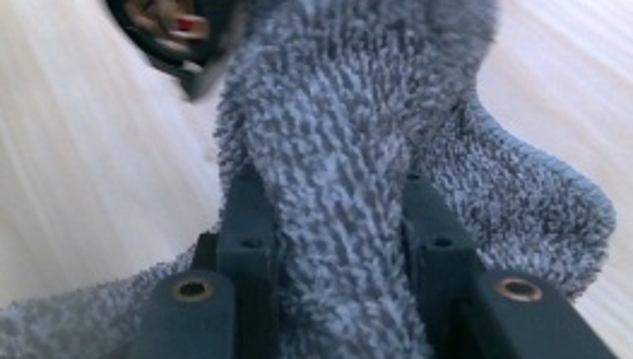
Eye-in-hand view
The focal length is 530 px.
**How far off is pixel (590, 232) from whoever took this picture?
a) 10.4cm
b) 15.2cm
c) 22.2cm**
a

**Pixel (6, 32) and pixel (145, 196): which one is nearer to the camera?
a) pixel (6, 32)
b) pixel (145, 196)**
b

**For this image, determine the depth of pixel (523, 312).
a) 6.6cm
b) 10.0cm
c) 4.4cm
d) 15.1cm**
a

